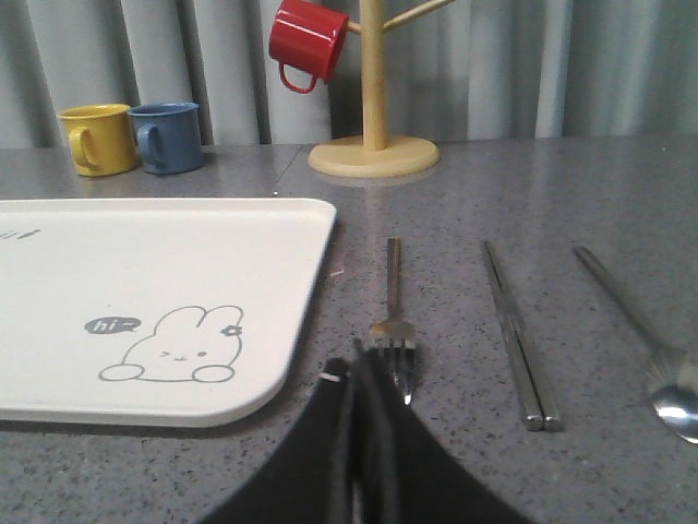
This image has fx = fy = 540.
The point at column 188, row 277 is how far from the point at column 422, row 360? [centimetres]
roughly 17.5 centimetres
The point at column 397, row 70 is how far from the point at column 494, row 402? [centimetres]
roughly 51.4 centimetres
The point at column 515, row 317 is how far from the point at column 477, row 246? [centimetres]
roughly 10.0 centimetres
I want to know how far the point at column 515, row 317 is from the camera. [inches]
I'd estimate 11.8 inches.
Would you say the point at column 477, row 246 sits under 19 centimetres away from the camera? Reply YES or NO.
NO.
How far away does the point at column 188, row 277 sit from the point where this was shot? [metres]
It's about 0.361 metres away.
